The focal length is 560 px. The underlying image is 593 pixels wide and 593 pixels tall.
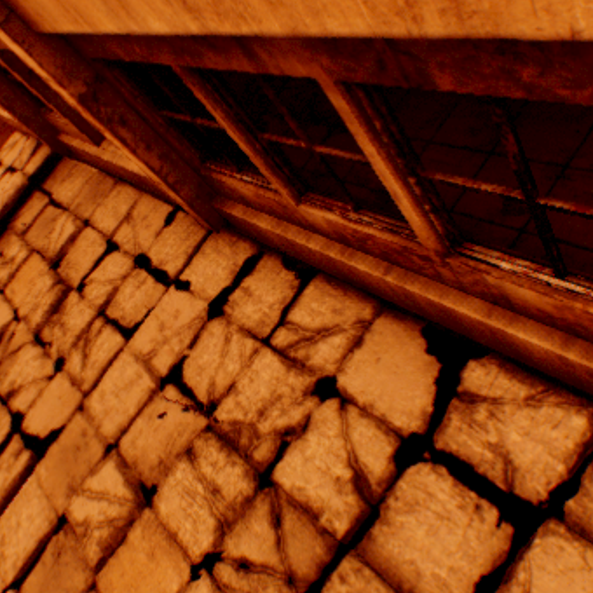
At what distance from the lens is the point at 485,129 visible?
4620mm

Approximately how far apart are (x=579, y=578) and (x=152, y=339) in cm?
418

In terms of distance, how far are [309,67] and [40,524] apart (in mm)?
5149

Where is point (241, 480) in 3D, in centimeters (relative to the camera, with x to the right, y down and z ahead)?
(-47, 146, 452)

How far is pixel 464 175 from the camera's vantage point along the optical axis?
14.8 ft

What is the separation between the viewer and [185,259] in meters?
6.34

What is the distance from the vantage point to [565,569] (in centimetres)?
331

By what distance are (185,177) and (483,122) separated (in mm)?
2836

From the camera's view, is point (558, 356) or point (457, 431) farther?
point (457, 431)

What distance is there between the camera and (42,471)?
5.79 meters

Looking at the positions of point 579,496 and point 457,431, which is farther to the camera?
point 457,431

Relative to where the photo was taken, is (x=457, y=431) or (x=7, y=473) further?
(x=7, y=473)

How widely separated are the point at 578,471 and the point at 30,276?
7.33 metres

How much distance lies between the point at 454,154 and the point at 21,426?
561cm

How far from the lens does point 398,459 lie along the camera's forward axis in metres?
4.06

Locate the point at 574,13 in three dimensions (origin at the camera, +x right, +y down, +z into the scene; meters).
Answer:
(0.64, -0.67, 1.39)

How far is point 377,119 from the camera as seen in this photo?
2.73 m

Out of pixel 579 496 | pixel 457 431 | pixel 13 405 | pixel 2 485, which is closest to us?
pixel 579 496

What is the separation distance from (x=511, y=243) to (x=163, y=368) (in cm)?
345

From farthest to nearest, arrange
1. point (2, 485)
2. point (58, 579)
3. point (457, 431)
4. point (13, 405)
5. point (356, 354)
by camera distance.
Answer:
point (13, 405) > point (2, 485) > point (58, 579) > point (356, 354) > point (457, 431)

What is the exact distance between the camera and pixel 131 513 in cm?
491

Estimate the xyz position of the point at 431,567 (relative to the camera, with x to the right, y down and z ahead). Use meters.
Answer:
(0.80, 1.67, 3.69)

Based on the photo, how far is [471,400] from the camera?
4.05 m
